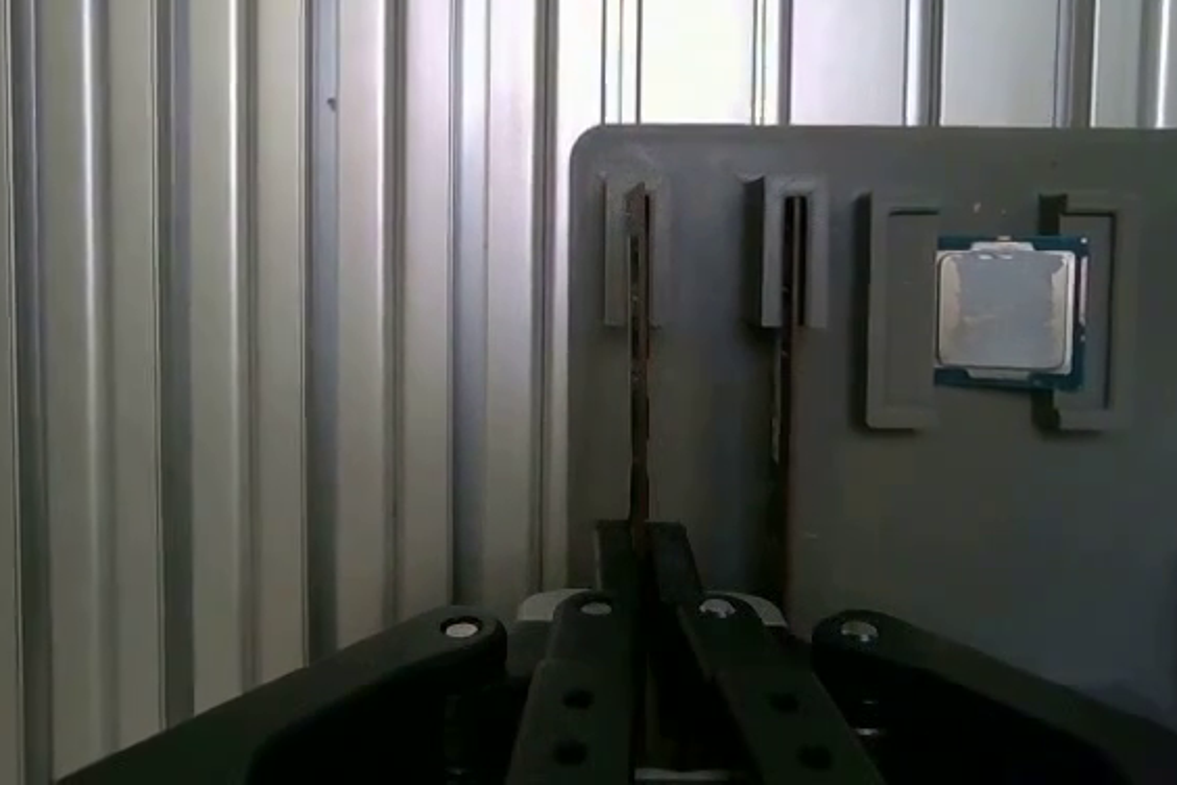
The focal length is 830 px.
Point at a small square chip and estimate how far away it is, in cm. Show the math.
Pixel: (1006, 293)
Opposite edges: (1011, 239), (1011, 385)
Size in the image = 385 − 239 = 146 px
Physical size ≈ 3.6 cm
Depth = focal length × physical size ÷ size in the image = 830 × 3.6 ÷ 146 = 20.5 cm
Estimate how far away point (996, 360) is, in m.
0.20
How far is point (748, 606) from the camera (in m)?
0.12
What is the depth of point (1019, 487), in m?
0.21
